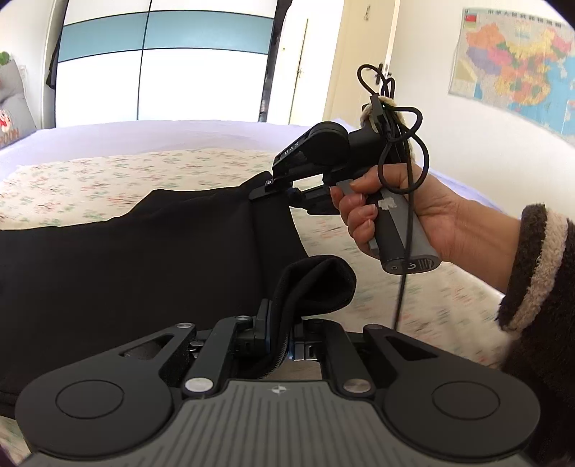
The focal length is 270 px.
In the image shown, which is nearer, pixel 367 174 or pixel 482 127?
pixel 367 174

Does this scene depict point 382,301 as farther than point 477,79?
No

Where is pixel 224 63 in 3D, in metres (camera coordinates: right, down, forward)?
(-0.362, -1.205, 1.417)

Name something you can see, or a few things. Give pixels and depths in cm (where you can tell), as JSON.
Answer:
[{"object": "lilac sheet", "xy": [179, 136], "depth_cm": 75.4}, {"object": "wall map", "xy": [514, 60]}, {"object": "black pants", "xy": [136, 259]}, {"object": "wardrobe", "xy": [161, 64], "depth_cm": 134.4}]

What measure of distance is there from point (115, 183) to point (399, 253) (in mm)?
459

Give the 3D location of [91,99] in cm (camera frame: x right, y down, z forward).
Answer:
(-132.3, -104.1, 131.1)

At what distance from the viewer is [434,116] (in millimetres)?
1365

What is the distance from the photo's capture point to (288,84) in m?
2.865

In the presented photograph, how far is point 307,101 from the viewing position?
2834mm

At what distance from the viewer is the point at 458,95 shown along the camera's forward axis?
1.169 meters

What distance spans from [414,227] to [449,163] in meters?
1.573

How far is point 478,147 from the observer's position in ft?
3.766

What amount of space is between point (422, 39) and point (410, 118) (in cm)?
64.6

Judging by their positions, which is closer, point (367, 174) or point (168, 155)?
point (367, 174)

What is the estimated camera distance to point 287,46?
2.589 m

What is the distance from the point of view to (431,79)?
1296mm

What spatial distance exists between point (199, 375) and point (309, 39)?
354.7cm

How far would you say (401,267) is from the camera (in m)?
0.199
